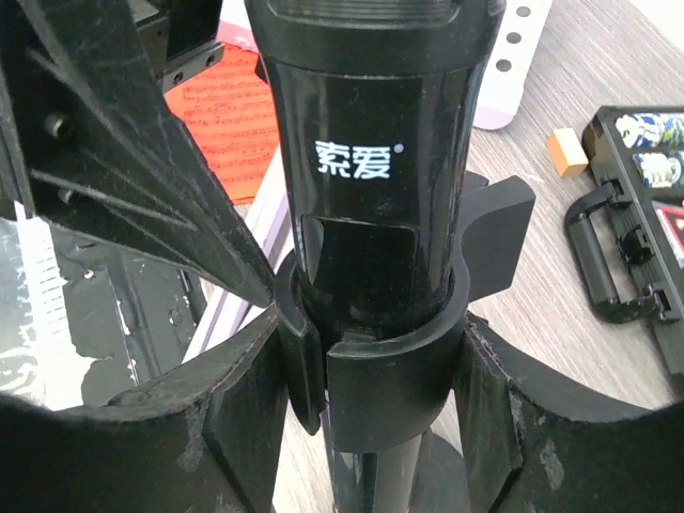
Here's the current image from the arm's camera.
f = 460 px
Could you estimate how far pixel (203,313) is from the camera? In centimeters, please. No need to be exact.
44
Please identify which of pixel (111,363) and pixel (239,228) is nearest the camera.
pixel (239,228)
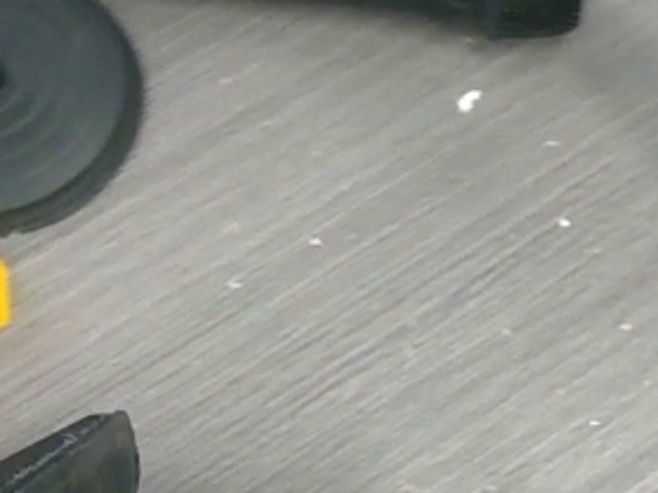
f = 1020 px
Could you estimate how far pixel (29,425) is from the camera? In centimeters, please. No need to be exact.
38
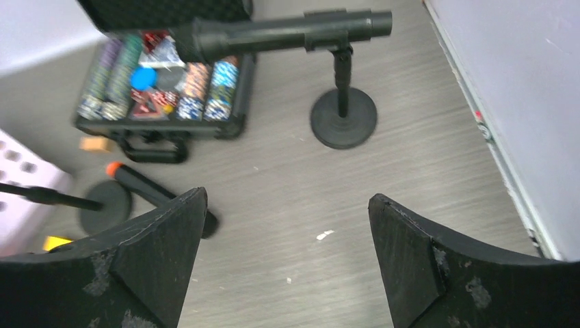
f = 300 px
Could you estimate how far pixel (38,74) is from the camera? In centimeters, please. No need to be exact.
69
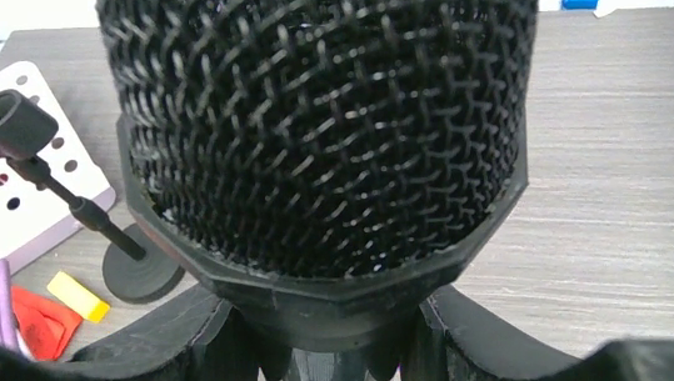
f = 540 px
Could you estimate how far pixel (306,312) is from the camera? In centimeters, please. No need to be exact.
8
